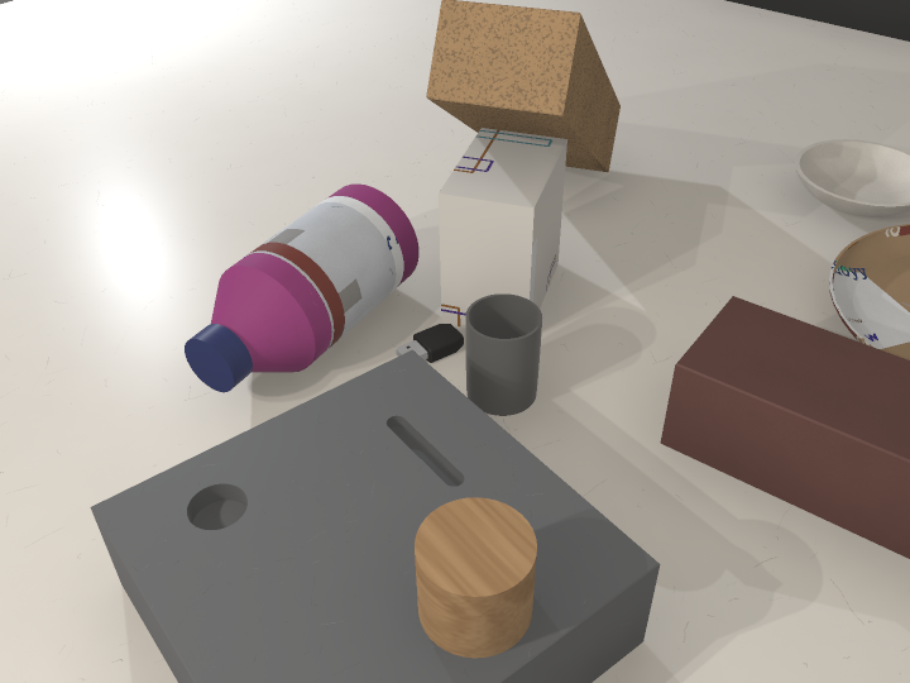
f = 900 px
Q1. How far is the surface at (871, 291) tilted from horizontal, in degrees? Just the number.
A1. 0

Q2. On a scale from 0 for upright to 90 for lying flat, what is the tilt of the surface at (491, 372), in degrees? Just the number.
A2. 1

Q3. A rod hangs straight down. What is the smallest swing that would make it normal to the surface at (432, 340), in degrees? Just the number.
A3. 1

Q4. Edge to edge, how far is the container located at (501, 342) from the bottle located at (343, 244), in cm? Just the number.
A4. 6.0

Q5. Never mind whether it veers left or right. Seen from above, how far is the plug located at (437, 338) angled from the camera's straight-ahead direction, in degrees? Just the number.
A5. 57

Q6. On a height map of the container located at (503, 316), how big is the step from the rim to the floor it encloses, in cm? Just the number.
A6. 4.4

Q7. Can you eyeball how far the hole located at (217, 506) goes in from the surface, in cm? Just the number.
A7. 0.9

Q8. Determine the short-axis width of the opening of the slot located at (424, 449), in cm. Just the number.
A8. 0.8

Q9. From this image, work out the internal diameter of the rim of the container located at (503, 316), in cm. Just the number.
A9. 3.3

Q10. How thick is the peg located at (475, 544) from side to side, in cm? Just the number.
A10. 3.8

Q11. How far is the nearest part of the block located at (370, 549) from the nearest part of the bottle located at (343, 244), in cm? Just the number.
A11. 5.1

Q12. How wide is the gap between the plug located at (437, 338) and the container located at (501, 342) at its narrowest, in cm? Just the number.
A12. 1.9

